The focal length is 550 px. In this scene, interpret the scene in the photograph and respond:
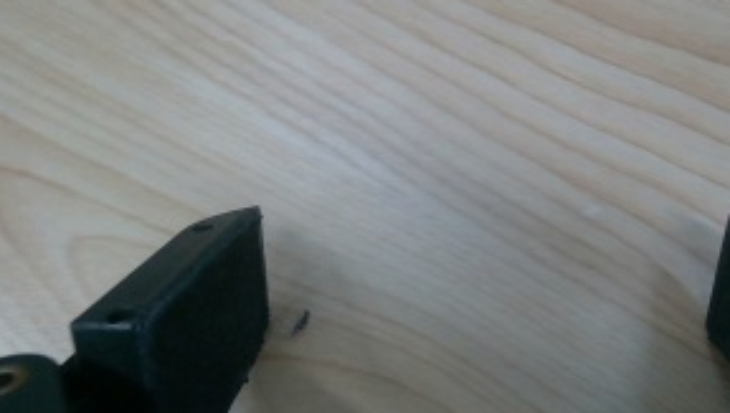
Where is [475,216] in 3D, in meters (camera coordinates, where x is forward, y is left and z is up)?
(0.112, -0.023, -0.002)

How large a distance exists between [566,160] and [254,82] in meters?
0.07

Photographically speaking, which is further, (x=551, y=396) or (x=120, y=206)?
(x=120, y=206)

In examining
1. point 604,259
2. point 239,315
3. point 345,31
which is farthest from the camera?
point 345,31

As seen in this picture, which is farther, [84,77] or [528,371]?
[84,77]

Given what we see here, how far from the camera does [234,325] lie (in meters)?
0.08

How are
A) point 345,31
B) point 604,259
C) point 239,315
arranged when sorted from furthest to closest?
1. point 345,31
2. point 604,259
3. point 239,315

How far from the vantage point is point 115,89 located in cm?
13.6

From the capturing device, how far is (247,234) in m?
0.09

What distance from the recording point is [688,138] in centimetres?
11.4

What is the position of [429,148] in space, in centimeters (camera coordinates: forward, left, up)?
(12.0, -1.4, 1.3)

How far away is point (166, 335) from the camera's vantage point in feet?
0.22

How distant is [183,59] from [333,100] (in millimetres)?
39

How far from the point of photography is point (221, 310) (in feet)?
0.26

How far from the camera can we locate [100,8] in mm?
149

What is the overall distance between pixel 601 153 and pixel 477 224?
3.2cm

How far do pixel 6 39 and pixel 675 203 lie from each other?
16.2 cm

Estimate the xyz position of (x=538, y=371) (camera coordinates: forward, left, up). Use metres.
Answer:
(0.097, -0.032, -0.030)

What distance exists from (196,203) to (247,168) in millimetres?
13

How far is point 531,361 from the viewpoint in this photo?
0.10 meters

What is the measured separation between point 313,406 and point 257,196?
0.04 m

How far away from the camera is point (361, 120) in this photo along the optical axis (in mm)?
125

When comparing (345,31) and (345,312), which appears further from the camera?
(345,31)
